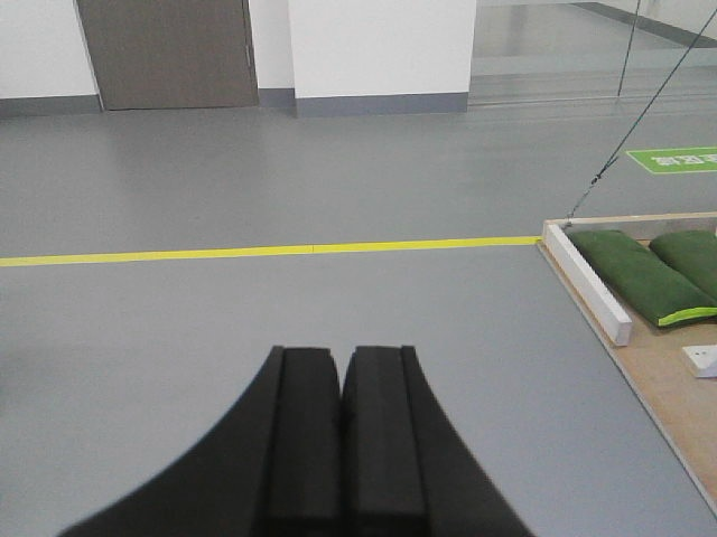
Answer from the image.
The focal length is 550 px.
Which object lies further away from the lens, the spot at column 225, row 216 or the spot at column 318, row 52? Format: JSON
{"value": "spot at column 318, row 52"}
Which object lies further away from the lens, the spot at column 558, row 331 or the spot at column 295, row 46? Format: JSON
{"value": "spot at column 295, row 46"}
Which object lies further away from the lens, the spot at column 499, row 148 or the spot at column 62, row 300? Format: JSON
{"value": "spot at column 499, row 148"}
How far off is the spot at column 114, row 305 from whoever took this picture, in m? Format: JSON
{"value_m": 1.64}
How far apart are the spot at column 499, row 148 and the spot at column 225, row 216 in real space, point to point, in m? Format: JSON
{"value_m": 1.34}
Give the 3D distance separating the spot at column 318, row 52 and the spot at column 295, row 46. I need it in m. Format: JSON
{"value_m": 0.13}
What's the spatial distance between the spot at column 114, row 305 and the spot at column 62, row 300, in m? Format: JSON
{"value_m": 0.18}
